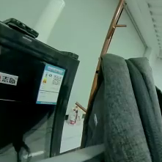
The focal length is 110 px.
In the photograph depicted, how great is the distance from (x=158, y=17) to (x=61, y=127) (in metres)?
2.889

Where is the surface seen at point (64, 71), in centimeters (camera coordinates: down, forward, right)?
(-2.9, 36.5, -4.9)

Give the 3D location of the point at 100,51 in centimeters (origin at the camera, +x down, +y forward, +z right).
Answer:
(-45.8, 172.1, 27.4)

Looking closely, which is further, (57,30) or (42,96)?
(57,30)

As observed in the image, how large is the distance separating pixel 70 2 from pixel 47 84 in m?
1.247

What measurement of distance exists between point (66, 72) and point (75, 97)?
4.130ft

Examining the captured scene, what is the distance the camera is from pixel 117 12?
27.94 inches

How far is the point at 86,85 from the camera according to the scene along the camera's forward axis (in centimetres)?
168.9

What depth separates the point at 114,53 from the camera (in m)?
1.963

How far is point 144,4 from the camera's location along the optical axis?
5.802ft

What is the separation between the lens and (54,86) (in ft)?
1.152

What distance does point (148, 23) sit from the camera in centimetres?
213.8

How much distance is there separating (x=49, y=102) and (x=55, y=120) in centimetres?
6.7

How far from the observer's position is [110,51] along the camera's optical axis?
1890 mm

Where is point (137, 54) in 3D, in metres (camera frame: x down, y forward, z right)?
(-0.738, 2.632, 1.425)

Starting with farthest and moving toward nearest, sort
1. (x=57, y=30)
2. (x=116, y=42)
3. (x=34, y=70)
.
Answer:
(x=116, y=42) → (x=57, y=30) → (x=34, y=70)

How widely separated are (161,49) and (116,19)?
3.627 meters

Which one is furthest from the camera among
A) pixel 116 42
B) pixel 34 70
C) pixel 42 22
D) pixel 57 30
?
pixel 116 42

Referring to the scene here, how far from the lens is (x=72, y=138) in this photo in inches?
59.22

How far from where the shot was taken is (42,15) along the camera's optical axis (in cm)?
35.5

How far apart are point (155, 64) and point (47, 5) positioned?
419.6cm

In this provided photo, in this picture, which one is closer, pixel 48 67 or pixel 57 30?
pixel 48 67

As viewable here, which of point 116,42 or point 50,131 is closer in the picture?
point 50,131
